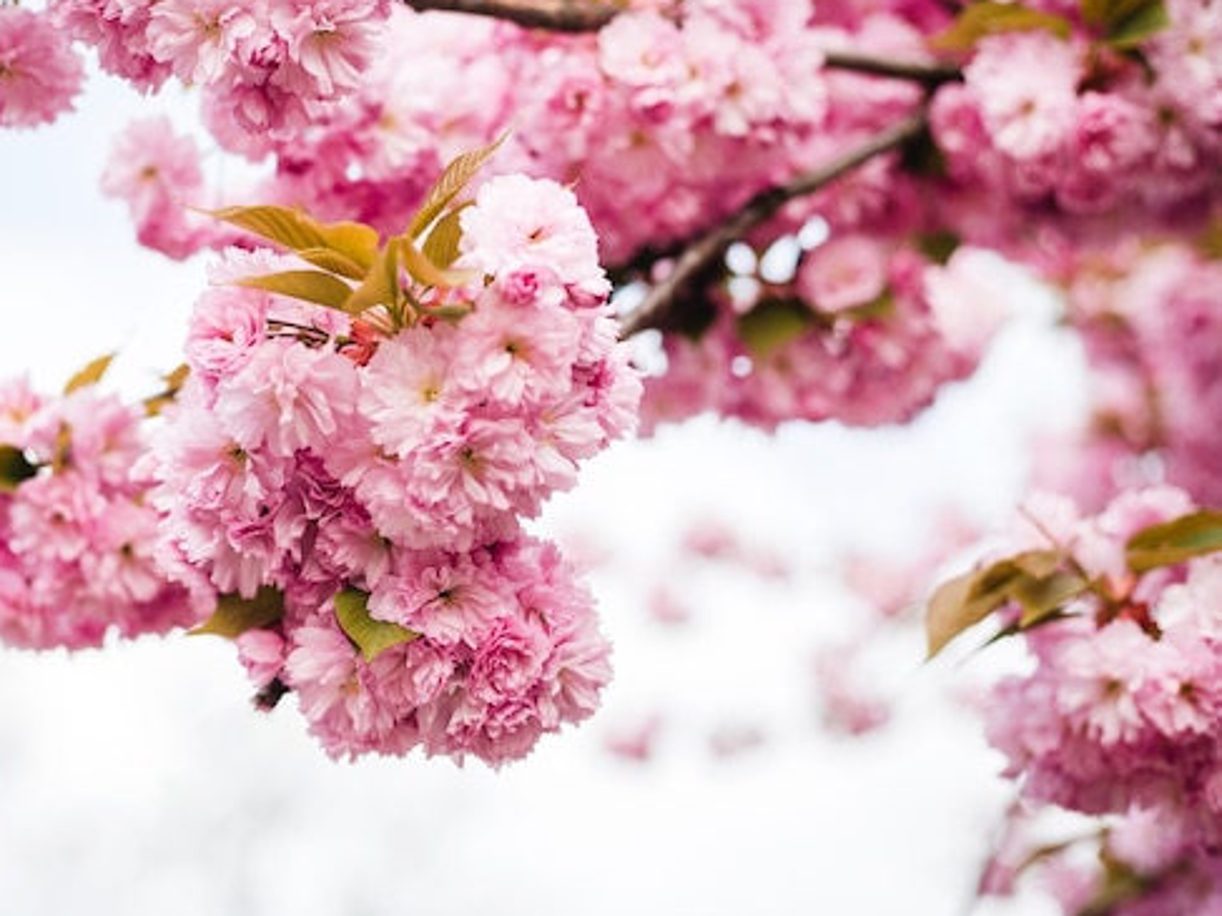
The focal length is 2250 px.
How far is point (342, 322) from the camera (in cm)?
69.7
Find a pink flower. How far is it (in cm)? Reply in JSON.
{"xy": [11, 66], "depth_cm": 88.7}
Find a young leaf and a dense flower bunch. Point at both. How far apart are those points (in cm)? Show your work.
Young leaf: at (304, 232), depth ≈ 69.8 cm
Dense flower bunch: at (405, 483), depth ≈ 66.9 cm
Gap across the image ≈ 8.4 cm
Depth gap = 69.8 - 66.9 = 2.9 cm
Distance = √(gap across the image² + depth gap²) = √(8.4² + 2.9²) = 8.9 cm
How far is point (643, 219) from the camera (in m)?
1.164
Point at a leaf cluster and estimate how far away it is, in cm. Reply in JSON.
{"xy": [370, 254], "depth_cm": 68.6}
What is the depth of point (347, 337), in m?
0.695
